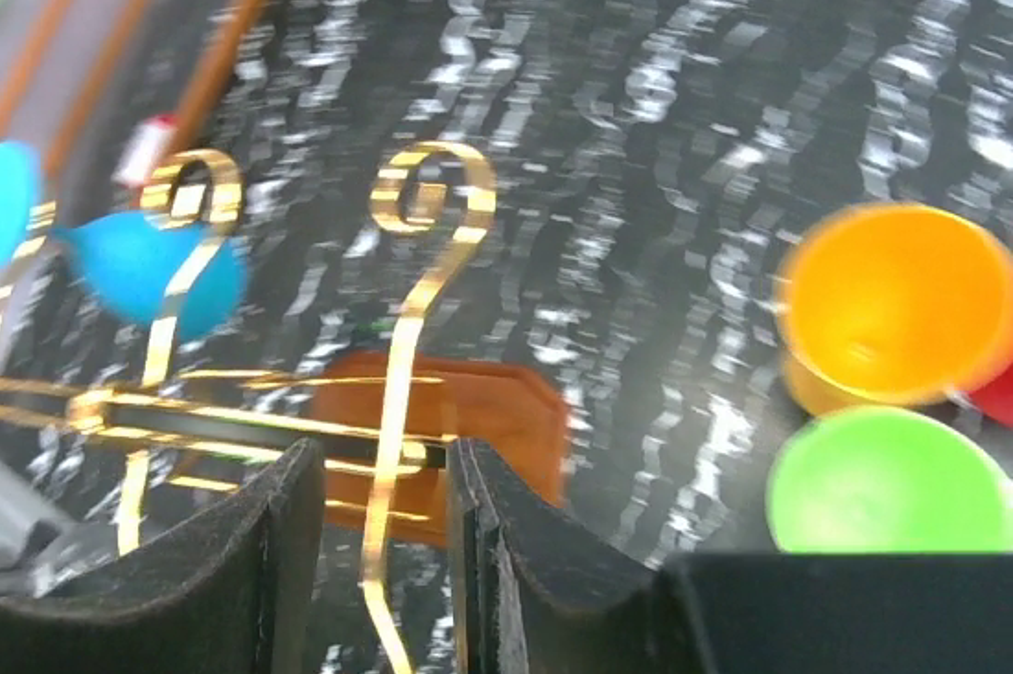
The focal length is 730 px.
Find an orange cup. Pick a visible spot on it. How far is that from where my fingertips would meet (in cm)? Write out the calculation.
Where the fingertips would meet: at (385, 449), depth ≈ 14.9 cm
Orange cup: at (896, 291), depth ≈ 31.5 cm
Ahead = object depth - fingertip depth = 31.5 - 14.9 = 16.6 cm
Right of the fingertips ≈ 21.5 cm
Down from the fingertips ≈ -5.0 cm
Total distance = sqrt(ahead^2 + right^2 + down^2) = sqrt(16.6^2 + 21.5^2 + (-5.0)^2) = 27.6 cm
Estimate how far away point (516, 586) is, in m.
0.079
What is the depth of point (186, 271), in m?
0.337
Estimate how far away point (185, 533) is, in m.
0.093
